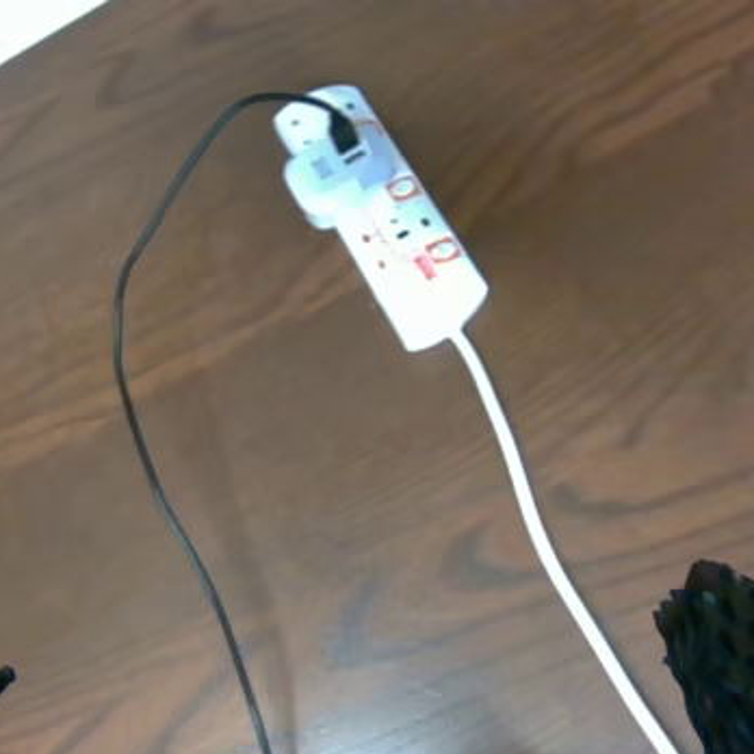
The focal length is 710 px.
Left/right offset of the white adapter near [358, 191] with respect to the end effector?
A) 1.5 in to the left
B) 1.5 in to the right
B) 1.5 in to the right
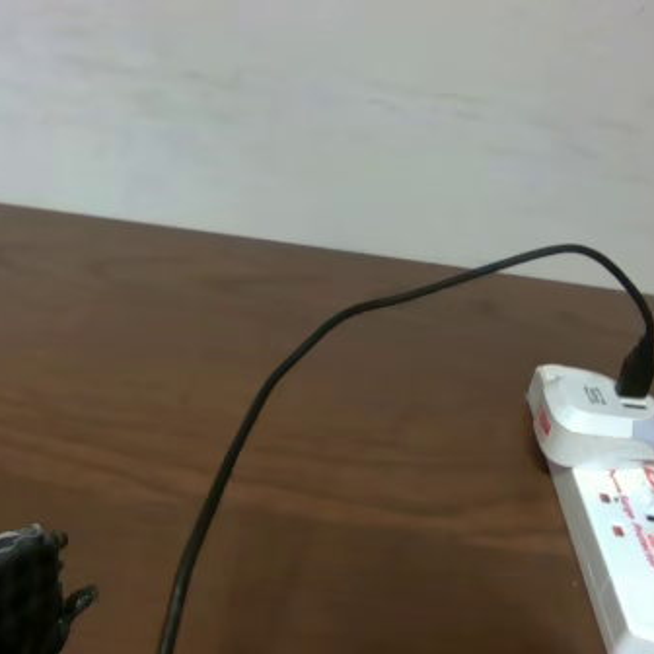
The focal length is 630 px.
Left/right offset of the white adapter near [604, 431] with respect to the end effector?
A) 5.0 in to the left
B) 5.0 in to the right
B) 5.0 in to the right
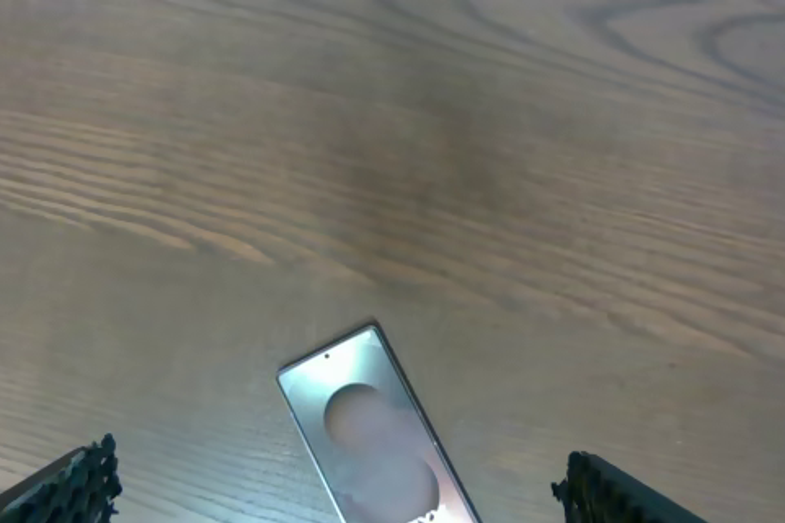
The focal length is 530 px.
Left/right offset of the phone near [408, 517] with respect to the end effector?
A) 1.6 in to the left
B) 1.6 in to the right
B) 1.6 in to the right
